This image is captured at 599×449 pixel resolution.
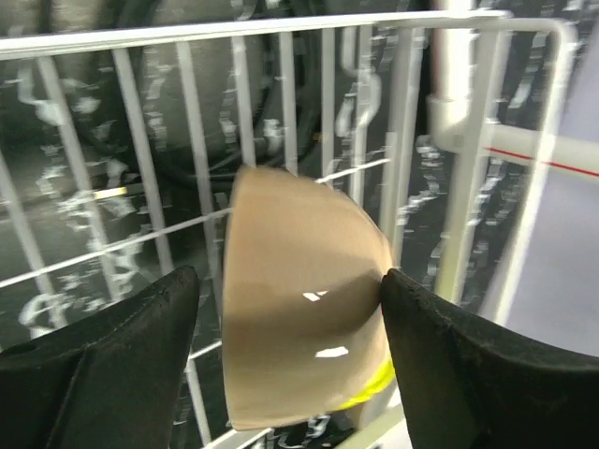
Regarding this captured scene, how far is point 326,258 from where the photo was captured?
0.455 ft

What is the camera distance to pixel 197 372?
0.302 meters

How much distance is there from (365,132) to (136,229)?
182 millimetres

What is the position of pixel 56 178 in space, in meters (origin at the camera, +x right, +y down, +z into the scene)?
(-0.122, -0.023, 0.200)

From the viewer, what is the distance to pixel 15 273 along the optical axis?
205 millimetres

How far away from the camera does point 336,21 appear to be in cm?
20.6

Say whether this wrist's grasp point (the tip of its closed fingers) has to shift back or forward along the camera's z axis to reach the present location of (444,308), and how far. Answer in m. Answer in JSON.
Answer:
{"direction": "back", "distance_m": 0.047}

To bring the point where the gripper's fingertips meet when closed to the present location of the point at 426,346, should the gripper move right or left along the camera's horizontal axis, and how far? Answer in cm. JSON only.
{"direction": "right", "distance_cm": 3.6}

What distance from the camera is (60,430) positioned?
0.203 ft

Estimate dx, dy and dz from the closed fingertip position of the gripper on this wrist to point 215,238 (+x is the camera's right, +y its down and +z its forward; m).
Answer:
(-0.051, -0.009, 0.120)

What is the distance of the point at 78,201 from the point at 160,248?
0.182 feet

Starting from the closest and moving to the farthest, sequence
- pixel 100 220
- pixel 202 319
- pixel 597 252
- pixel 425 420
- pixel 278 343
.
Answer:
pixel 425 420 < pixel 278 343 < pixel 100 220 < pixel 202 319 < pixel 597 252

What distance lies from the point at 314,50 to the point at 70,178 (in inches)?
6.42

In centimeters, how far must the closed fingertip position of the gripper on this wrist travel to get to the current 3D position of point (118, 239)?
12.9

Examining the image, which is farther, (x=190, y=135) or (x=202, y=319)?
(x=202, y=319)

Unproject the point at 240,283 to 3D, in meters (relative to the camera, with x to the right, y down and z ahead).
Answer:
(-0.019, 0.019, 0.131)

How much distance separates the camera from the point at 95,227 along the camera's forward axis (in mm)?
220

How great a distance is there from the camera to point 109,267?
232 mm

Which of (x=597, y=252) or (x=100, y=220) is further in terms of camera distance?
(x=597, y=252)

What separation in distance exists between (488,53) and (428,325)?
15.7cm

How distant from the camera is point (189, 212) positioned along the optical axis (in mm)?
250

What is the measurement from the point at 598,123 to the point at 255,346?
57.9cm

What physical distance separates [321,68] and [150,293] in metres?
0.205

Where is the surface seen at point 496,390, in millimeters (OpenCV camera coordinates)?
(32, 27, 66)

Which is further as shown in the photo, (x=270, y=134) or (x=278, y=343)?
(x=270, y=134)

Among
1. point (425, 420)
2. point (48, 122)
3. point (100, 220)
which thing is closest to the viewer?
point (425, 420)

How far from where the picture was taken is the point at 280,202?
14.9cm
